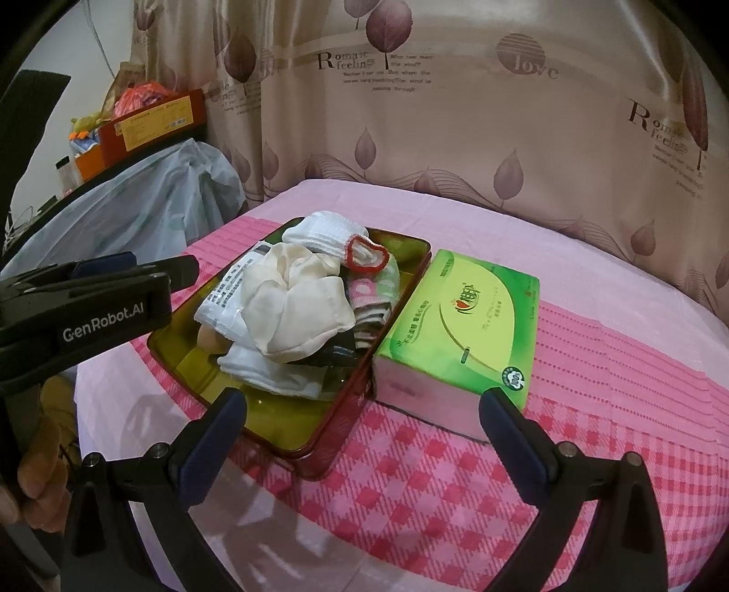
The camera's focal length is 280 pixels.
Not the pixel distance, the real one: how far is the gold metal tray at (192,351) from the green tissue pack at (460,324)?
1: 24.5 centimetres
2: 96.7 centimetres
3: 48.7 centimetres
1
The gold metal tray at (192,351) and the green tissue pack at (460,324): which of them is farther from the lens?
1: the gold metal tray
2: the green tissue pack
1
What is the true 3D distance from the striped pink sock at (369,305) to the spot at (560,120)?
1: 125.3 centimetres
2: 43.1 centimetres
3: 87.8 centimetres
4: 61.5 centimetres
2
am i right that the cream cloth at (292,301) is further from camera than the red cuff at (369,268)
1: No
2: Yes
1
